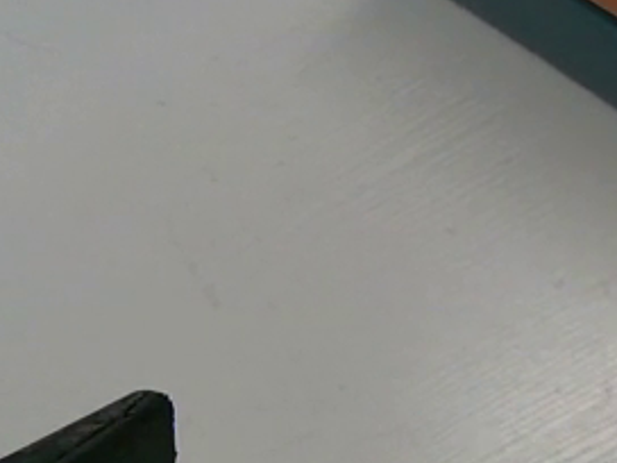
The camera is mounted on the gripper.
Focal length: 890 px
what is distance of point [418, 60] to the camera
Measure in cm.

Its depth is about 42.1 centimeters.

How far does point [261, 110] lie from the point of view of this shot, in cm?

45.2 centimeters.

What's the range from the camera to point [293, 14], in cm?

The camera is 46.3 centimeters from point [293, 14].

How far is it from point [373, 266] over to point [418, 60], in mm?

About 101 millimeters, straight-line.

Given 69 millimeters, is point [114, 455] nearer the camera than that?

no

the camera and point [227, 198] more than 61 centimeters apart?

no

